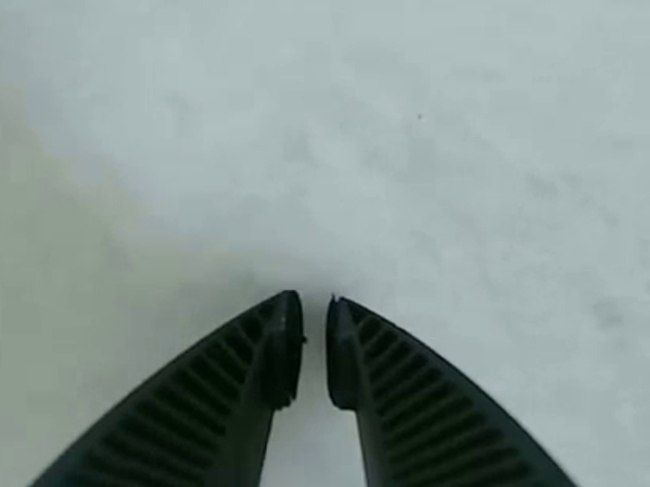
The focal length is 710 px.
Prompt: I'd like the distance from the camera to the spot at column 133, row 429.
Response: 3.9 inches

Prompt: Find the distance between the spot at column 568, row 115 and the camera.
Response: 5.0 inches

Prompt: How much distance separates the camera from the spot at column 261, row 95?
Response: 5.0 inches

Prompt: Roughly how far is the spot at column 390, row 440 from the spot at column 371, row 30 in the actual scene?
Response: 2.7 inches

